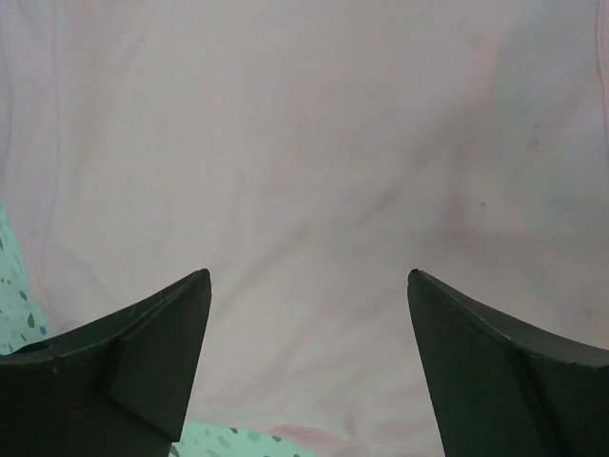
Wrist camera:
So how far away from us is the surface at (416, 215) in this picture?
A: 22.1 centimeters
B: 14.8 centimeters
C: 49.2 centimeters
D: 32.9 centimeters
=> A
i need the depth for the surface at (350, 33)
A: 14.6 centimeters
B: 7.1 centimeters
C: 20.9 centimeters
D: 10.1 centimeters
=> C
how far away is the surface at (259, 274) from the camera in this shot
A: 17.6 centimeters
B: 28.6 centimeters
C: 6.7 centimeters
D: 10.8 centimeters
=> B
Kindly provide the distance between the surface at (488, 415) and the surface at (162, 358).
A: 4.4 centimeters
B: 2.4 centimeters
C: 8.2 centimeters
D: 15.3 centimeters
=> C
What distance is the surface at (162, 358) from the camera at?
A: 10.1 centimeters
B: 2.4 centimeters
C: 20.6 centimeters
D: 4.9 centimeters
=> A
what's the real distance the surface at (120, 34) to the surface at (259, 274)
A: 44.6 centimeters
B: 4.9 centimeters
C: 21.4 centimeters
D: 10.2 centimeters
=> C
